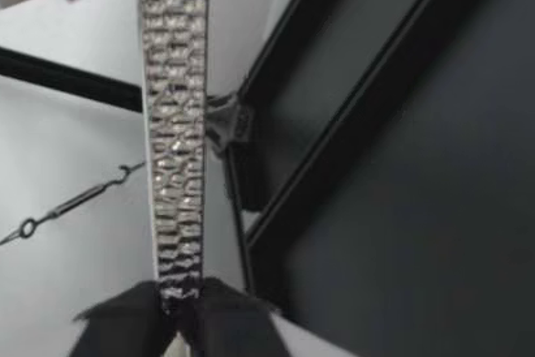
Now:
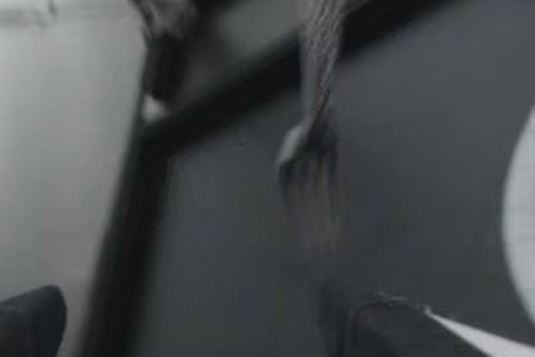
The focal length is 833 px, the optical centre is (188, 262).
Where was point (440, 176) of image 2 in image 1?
[529, 189]
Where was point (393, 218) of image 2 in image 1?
[499, 245]
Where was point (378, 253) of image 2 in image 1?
[496, 285]
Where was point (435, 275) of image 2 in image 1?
out of view
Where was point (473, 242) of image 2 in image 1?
out of view
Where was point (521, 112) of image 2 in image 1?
out of view
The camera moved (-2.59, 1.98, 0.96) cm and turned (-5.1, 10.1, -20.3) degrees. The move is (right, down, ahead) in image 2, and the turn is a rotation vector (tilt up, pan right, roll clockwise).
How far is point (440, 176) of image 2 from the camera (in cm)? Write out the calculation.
In image 1: (529, 189)
Lens distortion: small
Corrected for the turn = (529, 189) rotated by (5.1, -10.1, 20.3) degrees = (388, 213)
Shift in x = 388 - 440 = -52 px
Pixels from centre = 388 - 188 = 200 px
Depth = (focal length · move right - pixels from centre · move ahead) / shift = (833 · (-2.59) - 200 · 0.96) / (-52) = (-2157.47 - 192) / (-52) = -2349.47 / (-52) = 45.2 cm
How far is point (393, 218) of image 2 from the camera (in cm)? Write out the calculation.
In image 1: (499, 245)
Lens distortion: small
Corrected for the turn = (499, 245) rotated by (5.1, -10.1, 20.3) degrees = (343, 254)
Shift in x = 343 - 393 = -50 px
Pixels from centre = 343 - 188 = 155 px
Depth = (focal length · move right - pixels from centre · move ahead) / shift = (833 · (-2.59) - 155 · 0.96) / (-50) = (-2157.47 - 148.8) / (-50) = -2306.27 / (-50) = 46.1 cm
